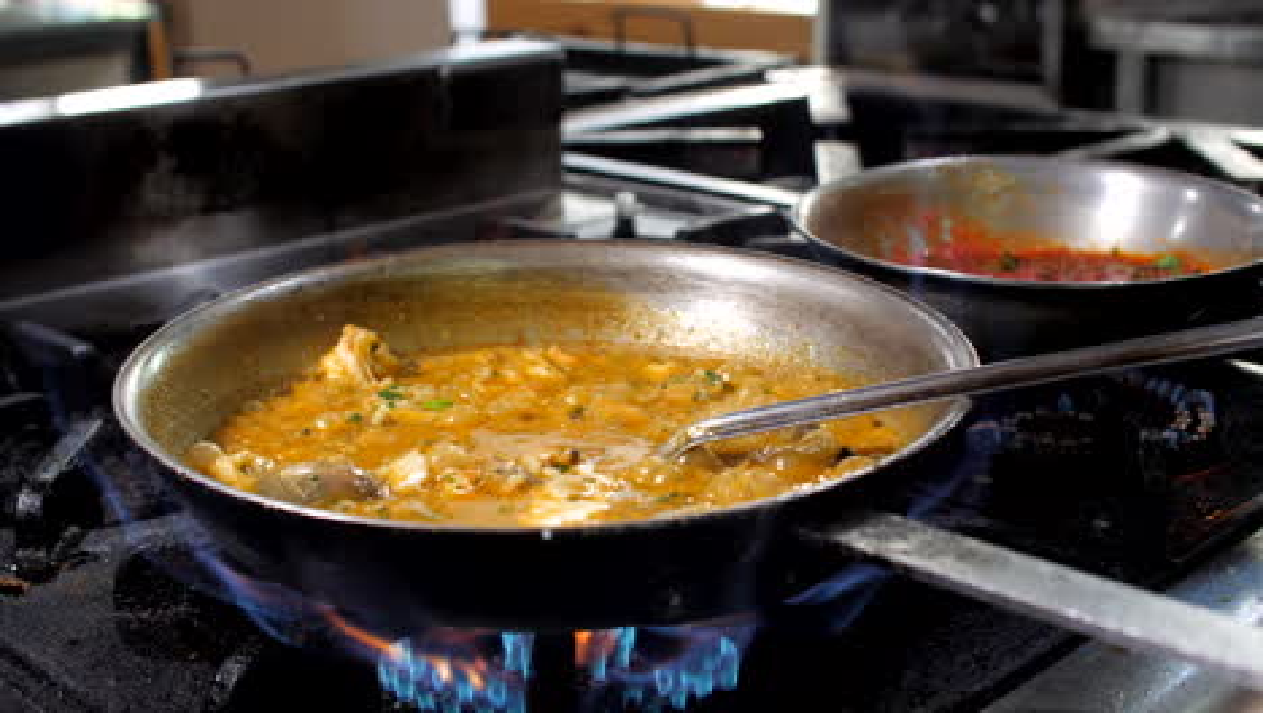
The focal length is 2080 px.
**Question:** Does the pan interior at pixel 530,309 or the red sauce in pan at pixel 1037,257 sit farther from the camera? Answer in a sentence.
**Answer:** Between the pan interior at pixel 530,309 and the red sauce in pan at pixel 1037,257, the one lying at greater depth is the red sauce in pan.

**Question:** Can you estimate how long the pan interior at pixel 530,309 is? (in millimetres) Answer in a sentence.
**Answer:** Along its longest axis, the pan interior at pixel 530,309 measures 266 millimetres.

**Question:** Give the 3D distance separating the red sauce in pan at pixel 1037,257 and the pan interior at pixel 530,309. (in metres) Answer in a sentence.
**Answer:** In the real scene, the red sauce in pan at pixel 1037,257 and the pan interior at pixel 530,309 are separated by 0.223 metres, point to point.

